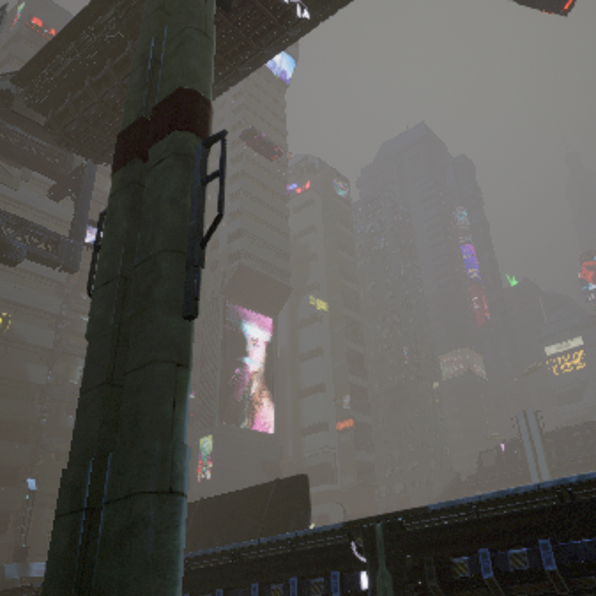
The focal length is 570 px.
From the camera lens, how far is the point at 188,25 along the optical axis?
11.8m

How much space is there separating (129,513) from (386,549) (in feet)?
25.4

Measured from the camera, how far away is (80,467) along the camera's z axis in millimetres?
8763

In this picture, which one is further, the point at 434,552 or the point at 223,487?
the point at 223,487

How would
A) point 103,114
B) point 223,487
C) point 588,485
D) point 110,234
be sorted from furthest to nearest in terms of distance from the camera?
point 223,487, point 103,114, point 588,485, point 110,234

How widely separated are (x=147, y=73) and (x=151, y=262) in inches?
201

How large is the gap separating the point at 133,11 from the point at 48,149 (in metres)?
13.9

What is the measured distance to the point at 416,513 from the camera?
43.6 ft

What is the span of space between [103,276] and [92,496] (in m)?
3.63

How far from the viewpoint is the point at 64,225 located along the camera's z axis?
178 feet

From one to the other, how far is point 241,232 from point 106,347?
60814mm

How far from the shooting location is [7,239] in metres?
25.9

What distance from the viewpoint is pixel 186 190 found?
32.5 feet

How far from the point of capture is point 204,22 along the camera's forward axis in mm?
12004

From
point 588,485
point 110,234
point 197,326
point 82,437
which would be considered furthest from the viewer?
point 197,326

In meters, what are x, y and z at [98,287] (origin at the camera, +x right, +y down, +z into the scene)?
(-3.33, -0.24, 10.32)

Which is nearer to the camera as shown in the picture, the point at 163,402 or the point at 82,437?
the point at 163,402

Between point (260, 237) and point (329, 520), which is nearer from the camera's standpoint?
point (260, 237)

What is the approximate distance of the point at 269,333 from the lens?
251 ft

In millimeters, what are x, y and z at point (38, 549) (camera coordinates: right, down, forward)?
(-18738, 18340, 46900)

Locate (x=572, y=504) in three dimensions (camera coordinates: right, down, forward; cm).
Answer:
(536, 399, 1065)

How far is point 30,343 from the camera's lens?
4819 cm

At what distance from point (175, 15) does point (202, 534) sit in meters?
21.0
